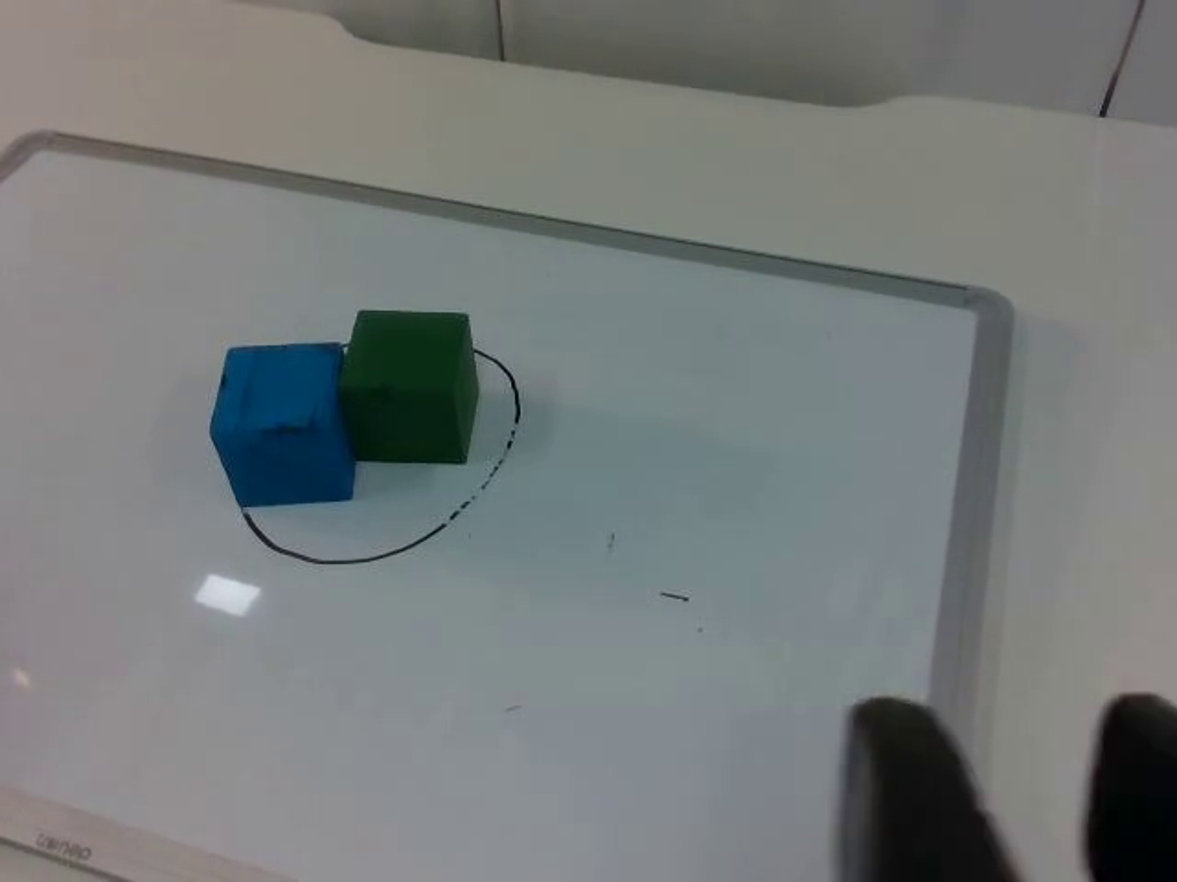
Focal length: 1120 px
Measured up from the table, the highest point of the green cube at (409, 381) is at 0.056 m.
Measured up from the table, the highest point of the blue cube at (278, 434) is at 0.057 m.
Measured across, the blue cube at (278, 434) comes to 0.051 m.
